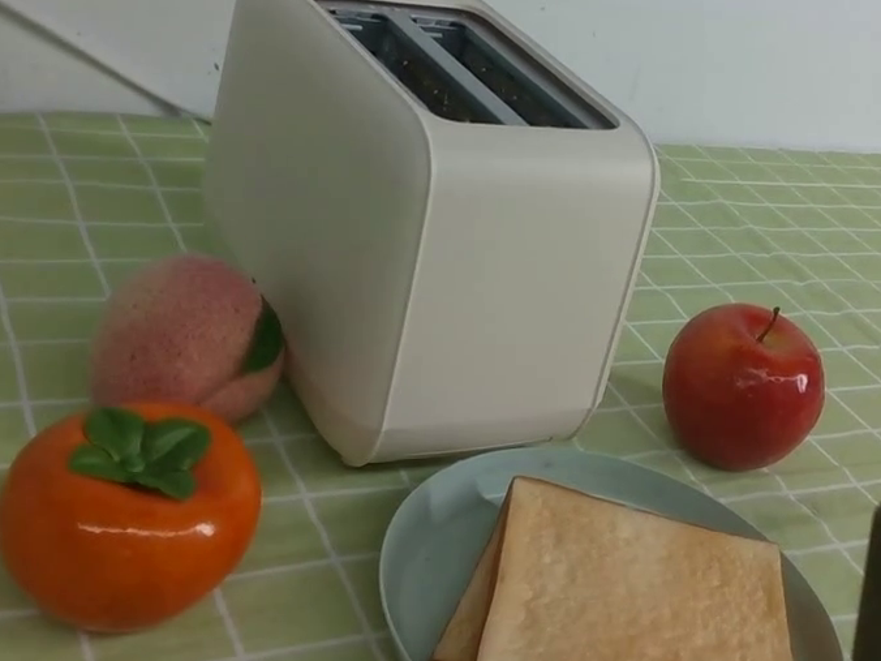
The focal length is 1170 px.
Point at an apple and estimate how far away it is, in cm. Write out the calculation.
Pixel: (744, 364)
Endpoints: (743, 304), (743, 470)
Span in pixels = 470 - 304 = 166 px
Physical span ≈ 8.0 cm
Distance = focal length · physical span / span in pixels = 1170 · 8.0 / 166 = 56.4 cm
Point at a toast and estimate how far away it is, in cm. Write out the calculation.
Pixel: (635, 647)
Endpoints: (491, 599), (790, 648)
Span in pixels = √((790 - 491)² + (648 - 599)²) = 303 px
Physical span ≈ 11.0 cm
Distance = focal length · physical span / span in pixels = 1170 · 11.0 / 303 = 42.5 cm
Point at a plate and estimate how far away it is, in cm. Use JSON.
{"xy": [443, 520], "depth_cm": 49.2}
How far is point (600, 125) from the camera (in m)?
0.490
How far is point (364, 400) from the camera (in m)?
0.466
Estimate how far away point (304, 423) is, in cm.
52.0
